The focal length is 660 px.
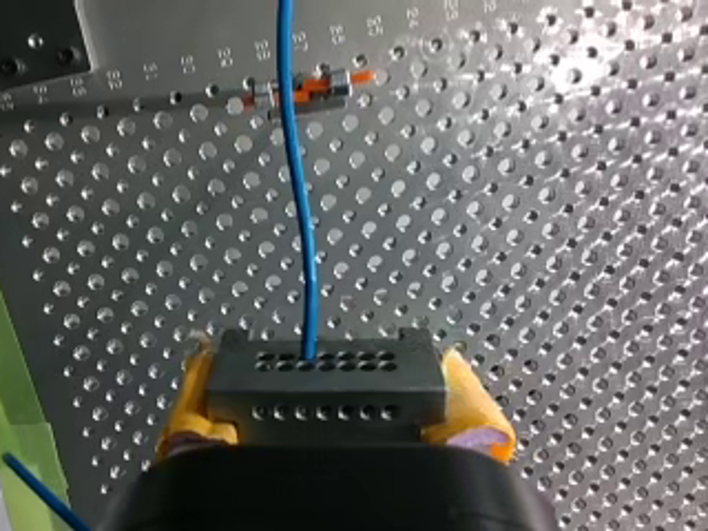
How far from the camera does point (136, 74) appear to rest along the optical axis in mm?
350

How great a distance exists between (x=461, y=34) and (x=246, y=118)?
12.1 cm

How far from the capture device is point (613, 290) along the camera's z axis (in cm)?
39.8

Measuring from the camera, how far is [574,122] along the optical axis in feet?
1.225

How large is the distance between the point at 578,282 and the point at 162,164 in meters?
0.246

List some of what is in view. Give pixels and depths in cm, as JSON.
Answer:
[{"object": "perforated table", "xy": [618, 222], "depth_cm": 38.9}]

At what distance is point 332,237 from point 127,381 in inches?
5.98

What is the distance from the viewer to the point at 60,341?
15.12 inches

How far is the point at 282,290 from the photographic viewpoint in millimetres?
384

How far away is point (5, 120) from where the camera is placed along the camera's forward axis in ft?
1.149

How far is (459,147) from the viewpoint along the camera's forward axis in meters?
0.371

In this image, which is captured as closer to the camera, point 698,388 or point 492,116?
point 492,116

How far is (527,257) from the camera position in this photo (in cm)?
39.0

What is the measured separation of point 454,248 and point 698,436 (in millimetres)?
198

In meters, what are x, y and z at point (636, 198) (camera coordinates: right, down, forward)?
(0.158, -0.038, 0.388)

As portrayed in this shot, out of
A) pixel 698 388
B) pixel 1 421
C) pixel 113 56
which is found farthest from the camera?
pixel 698 388

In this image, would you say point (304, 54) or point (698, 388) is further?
point (698, 388)

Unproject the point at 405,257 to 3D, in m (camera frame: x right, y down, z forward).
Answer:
(0.030, -0.004, 0.390)
